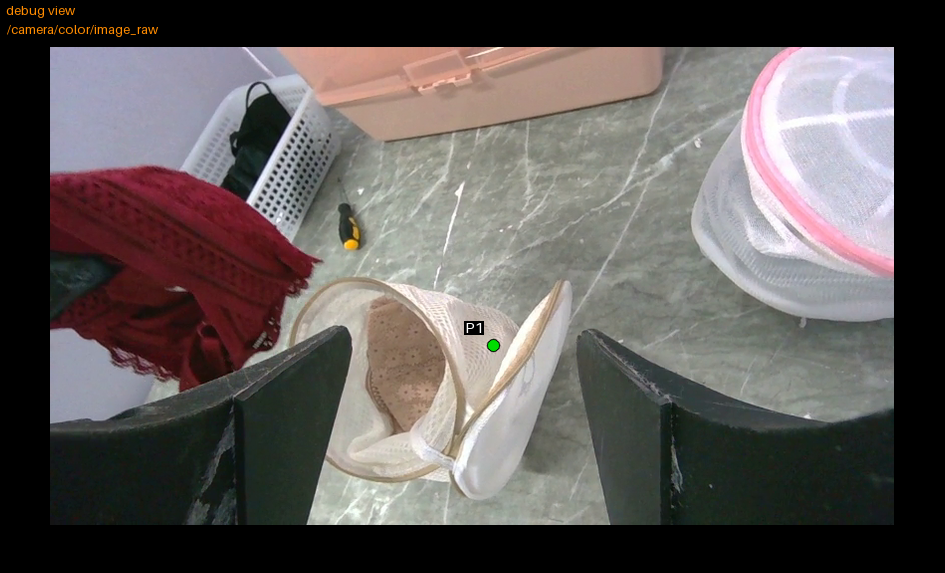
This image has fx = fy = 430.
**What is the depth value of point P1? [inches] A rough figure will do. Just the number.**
11

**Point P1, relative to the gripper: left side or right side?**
right

